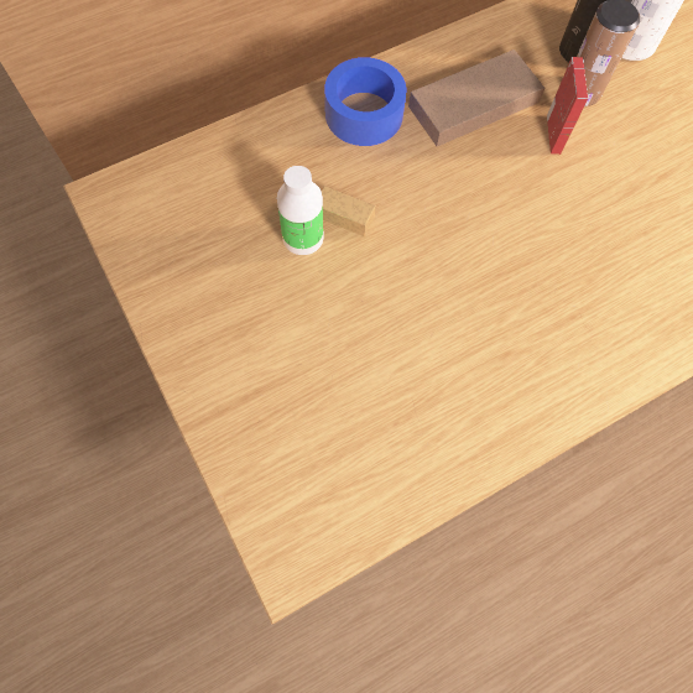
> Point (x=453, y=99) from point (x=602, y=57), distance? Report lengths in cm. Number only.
18.9
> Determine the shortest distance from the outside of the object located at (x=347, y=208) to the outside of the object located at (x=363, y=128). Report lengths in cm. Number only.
9.2
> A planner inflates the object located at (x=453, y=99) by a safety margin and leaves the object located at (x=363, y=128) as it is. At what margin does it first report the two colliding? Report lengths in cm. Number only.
0.9
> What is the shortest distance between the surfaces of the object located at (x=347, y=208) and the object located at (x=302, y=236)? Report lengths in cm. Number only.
0.7
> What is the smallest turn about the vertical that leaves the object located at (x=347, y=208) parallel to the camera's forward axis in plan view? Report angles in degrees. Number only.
68
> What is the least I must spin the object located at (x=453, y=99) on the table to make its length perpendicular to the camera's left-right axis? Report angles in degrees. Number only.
60
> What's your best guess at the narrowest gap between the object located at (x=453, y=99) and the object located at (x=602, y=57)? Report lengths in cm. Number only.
3.8
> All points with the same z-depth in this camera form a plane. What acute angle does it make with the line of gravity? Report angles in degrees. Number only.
68
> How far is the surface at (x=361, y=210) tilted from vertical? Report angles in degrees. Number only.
90
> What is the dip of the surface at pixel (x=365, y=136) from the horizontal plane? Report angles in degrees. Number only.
90
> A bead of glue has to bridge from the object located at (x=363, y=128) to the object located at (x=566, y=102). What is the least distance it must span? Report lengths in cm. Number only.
19.8
